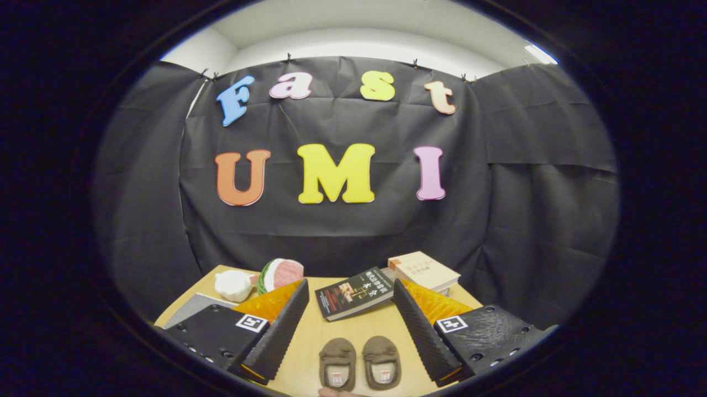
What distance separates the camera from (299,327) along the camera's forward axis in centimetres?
38.5

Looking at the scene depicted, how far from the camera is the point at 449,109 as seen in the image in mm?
858

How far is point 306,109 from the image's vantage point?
768 millimetres

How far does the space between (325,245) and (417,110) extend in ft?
3.184

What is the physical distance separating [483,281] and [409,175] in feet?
3.060

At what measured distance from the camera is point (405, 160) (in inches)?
33.39

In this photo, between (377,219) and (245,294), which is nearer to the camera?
(245,294)

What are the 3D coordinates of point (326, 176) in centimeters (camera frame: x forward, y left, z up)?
(81.1, 15.0, 13.6)

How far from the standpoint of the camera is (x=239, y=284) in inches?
17.89

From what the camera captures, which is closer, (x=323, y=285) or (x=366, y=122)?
(x=323, y=285)

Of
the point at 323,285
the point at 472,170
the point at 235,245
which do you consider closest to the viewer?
the point at 323,285

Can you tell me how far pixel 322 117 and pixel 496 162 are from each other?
3.441 feet

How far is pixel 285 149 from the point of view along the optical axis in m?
0.779

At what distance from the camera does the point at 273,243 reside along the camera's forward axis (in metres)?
0.788

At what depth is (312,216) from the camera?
0.808 meters

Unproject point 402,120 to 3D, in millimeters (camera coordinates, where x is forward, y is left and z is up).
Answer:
(837, -237, 499)

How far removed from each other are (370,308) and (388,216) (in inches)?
19.31
